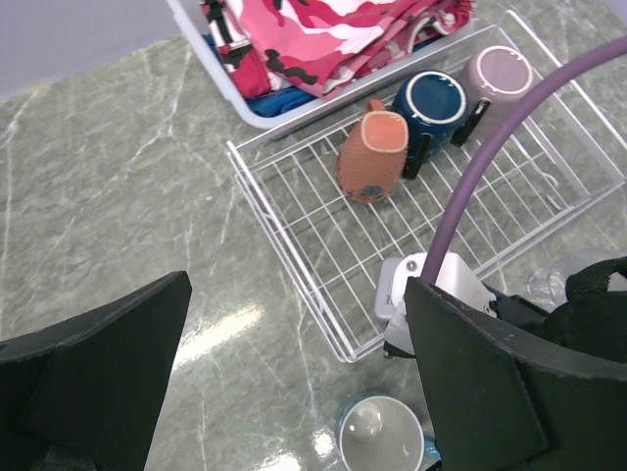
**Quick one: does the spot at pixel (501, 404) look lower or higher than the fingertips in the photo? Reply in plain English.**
The spot at pixel (501, 404) is lower in the photo.

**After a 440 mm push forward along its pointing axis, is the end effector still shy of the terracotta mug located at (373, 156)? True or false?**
false

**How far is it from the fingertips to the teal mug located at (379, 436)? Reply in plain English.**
From the fingertips, the distance to the teal mug located at (379, 436) comes to 38.5 cm.

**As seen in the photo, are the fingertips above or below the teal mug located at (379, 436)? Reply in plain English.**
The fingertips appear above the teal mug located at (379, 436) in the photo.

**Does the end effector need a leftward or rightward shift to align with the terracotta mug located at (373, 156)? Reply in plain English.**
To line up with the terracotta mug located at (373, 156), the gripper must shift right.

